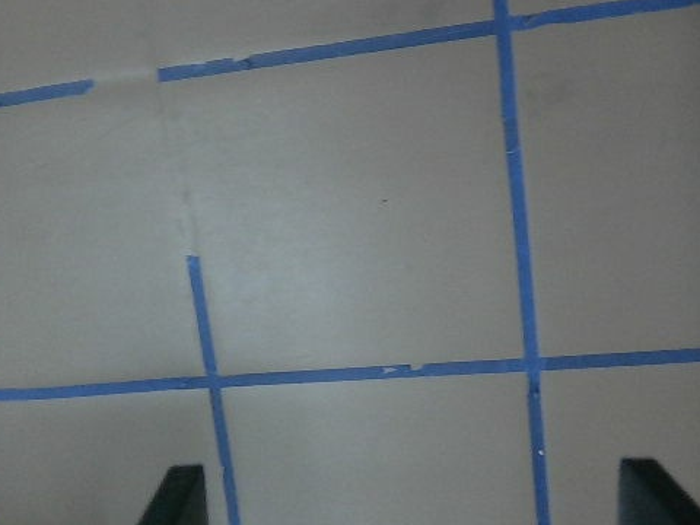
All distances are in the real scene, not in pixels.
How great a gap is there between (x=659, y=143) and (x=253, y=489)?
15.84 inches

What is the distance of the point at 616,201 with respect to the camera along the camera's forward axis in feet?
1.514

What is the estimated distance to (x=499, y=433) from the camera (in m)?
0.511

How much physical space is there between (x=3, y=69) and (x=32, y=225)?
4.79 inches

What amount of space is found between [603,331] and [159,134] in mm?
354

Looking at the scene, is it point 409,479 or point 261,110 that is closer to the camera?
point 261,110

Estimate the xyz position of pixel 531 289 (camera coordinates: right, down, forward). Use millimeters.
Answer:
(129, 19, 484)

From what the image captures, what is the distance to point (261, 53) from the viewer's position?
0.480 metres

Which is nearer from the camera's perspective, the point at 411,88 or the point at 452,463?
the point at 411,88

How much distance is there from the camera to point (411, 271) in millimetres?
496

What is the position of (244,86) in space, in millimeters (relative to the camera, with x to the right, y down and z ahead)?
(-77, -127, 488)

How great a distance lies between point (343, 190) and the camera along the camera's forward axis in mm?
492

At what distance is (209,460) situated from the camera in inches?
21.95

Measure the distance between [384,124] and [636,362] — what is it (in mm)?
246

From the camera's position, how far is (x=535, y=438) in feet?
1.662

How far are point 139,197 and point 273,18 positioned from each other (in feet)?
0.556

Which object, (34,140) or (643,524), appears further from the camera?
(34,140)

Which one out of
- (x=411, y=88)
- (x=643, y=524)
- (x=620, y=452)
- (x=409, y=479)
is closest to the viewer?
(x=643, y=524)

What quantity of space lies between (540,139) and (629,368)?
0.175 m

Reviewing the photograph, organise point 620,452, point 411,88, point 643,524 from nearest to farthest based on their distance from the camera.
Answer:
point 643,524, point 411,88, point 620,452

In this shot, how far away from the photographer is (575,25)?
17.39 inches

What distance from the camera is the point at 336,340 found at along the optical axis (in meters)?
0.517

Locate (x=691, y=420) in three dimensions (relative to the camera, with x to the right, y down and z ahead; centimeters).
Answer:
(24.3, 11.2, 48.4)
